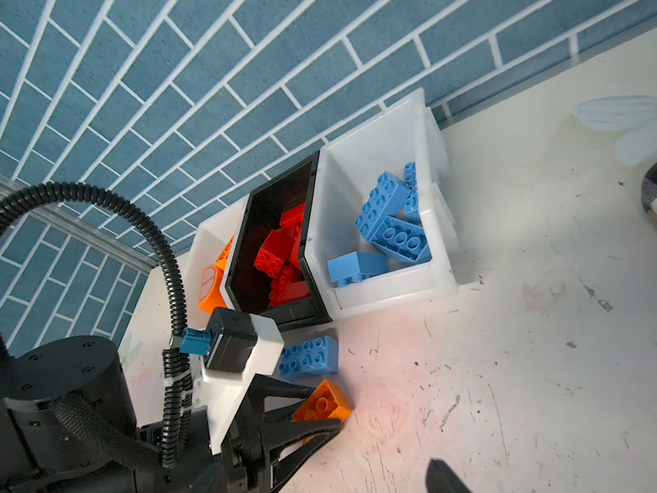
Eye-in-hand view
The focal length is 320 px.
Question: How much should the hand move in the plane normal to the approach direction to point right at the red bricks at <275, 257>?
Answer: In the gripper's frame, pointing the fingers straight at the red bricks at <275, 257> calls for a shift of 2.1in left and 2.1in down.

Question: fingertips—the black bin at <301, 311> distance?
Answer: The gap between the jaw tips and the black bin at <301, 311> is about 9.9in.

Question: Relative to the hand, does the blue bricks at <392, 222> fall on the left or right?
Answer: From the hand's current position, the blue bricks at <392, 222> are to the right.

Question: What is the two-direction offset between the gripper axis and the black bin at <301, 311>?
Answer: In the tool frame, pointing the fingers straight at the black bin at <301, 311> calls for a shift of 0.8in left and 3.3in down.

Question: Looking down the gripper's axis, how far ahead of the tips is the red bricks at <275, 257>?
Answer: The fingertips would come level with the red bricks at <275, 257> after a forward move of 11.9in.

